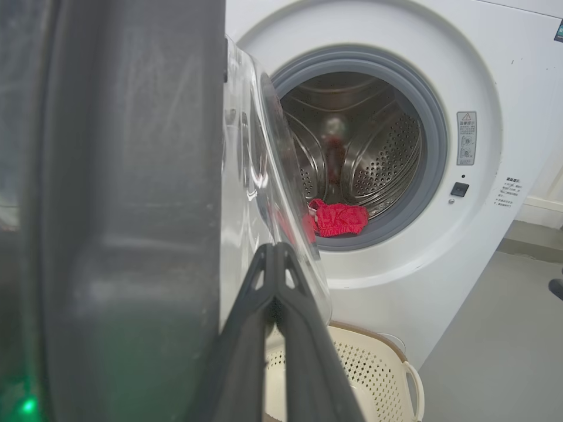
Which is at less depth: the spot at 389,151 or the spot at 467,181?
spot at 467,181
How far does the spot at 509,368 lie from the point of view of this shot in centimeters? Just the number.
74.2
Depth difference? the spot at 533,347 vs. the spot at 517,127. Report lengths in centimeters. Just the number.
41.0
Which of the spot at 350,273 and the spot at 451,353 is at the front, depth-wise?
spot at 350,273
